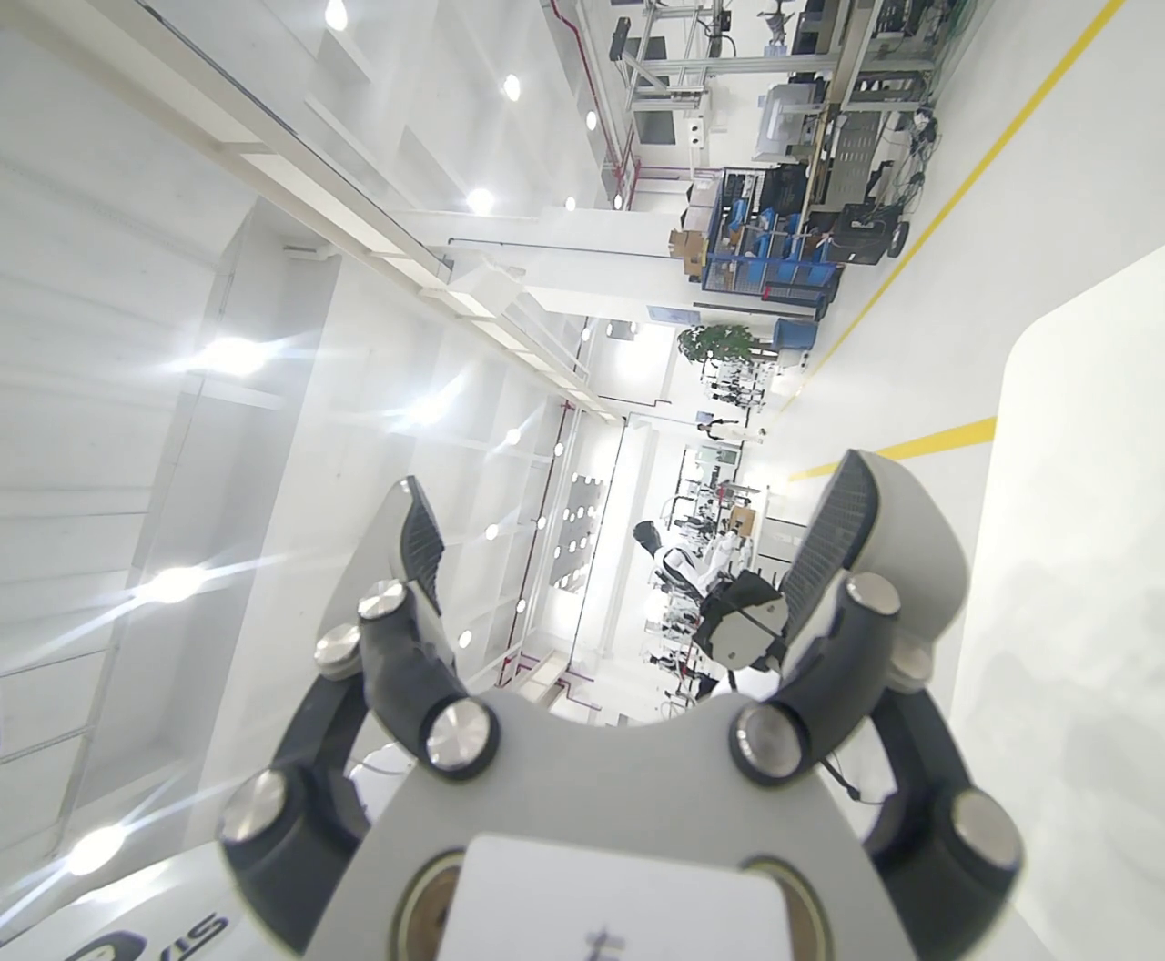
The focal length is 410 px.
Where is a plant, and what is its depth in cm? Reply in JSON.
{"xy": [717, 341], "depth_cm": 575.1}
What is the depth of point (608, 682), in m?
7.64
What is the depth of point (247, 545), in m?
3.98
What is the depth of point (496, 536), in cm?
730.8
